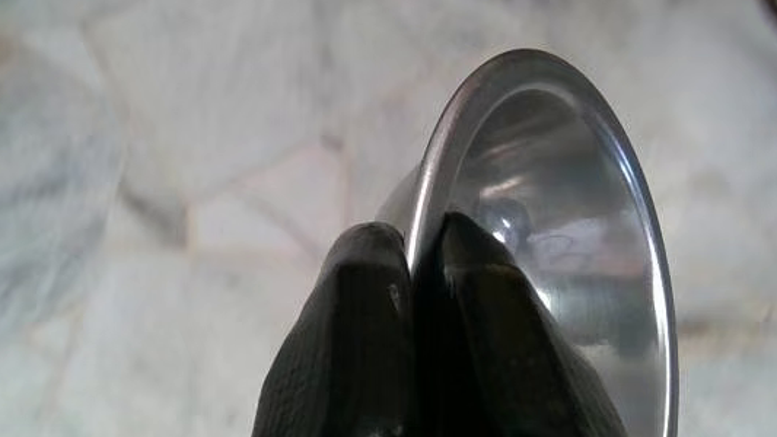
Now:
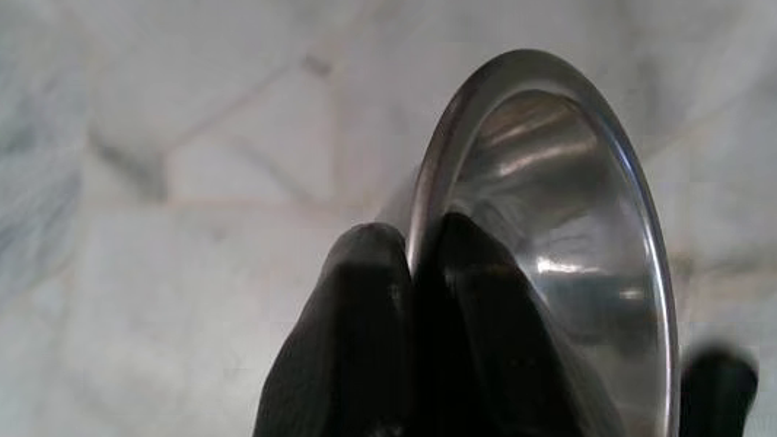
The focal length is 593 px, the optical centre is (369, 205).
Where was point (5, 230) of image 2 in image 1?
[18, 269]
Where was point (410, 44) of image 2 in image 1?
[412, 129]
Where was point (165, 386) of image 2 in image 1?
[162, 430]
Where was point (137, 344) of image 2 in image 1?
[139, 385]
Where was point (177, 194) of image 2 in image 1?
[195, 243]
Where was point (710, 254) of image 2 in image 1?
hidden
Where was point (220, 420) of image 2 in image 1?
out of view
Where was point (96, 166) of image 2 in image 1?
[120, 215]
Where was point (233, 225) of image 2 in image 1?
[247, 273]
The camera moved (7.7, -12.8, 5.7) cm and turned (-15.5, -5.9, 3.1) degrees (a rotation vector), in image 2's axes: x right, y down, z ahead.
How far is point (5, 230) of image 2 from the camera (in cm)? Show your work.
Same point in image 1: (18, 269)
Lens distortion: small
Without the rotation = (18, 269) rotated by (15.5, 5.9, -3.1) degrees = (95, 125)
Disparity in y = 125 - 230 = -105 px
Pixels from centre = 125 - 205 = -80 px
Depth = (focal length * move down - pixels from centre * move ahead) / disparity = (593 * (-12.8) - (-80) * 5.7) / (-105) = (-7590.4 - (-456)) / (-105) = -7134.4 / (-105) = 67.9 cm
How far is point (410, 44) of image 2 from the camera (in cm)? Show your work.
Same point in image 1: (412, 129)
Lens distortion: small
Without the rotation = (412, 129) rotated by (15.5, 5.9, -3.1) degrees = (471, -51)
Disparity in y = -51 - 44 = -95 px
Pixels from centre = -51 - 205 = -256 px
Depth = (focal length * move down - pixels from centre * move ahead) / disparity = (593 * (-12.8) - (-256) * 5.7) / (-95) = (-7590.4 - (-1459.2)) / (-95) = -6131.2 / (-95) = 64.5 cm
